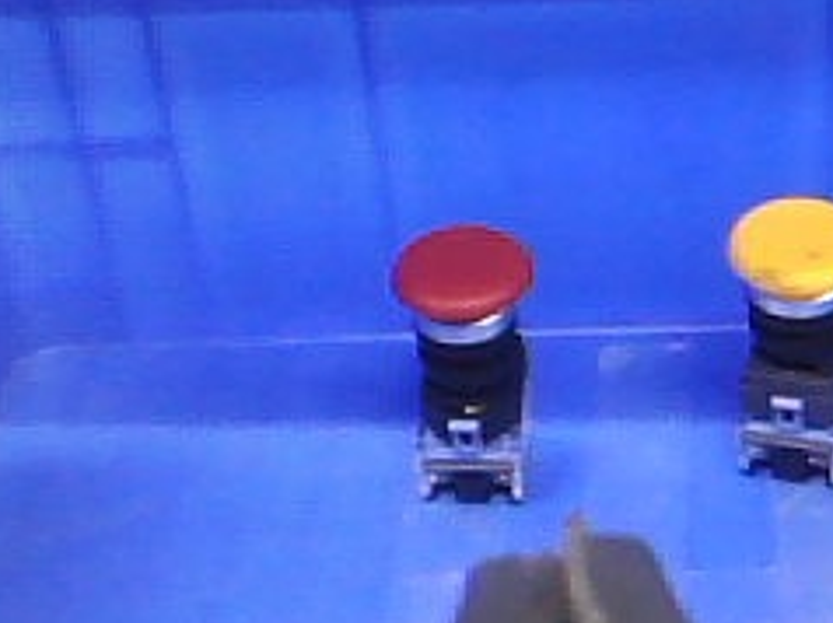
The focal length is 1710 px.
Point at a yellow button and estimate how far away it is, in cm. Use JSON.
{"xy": [796, 246], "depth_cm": 45.2}
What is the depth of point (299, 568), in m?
0.47
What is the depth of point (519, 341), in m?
0.47
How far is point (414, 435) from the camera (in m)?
0.51
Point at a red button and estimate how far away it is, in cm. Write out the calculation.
Position in the image: (467, 271)
Edges: (393, 274), (533, 274)
Span in the image = 533 − 393 = 140 px
True span ≈ 3.7 cm
Distance from the camera = focal length × true span / span in the image = 1710 × 3.7 / 140 = 45.2 cm
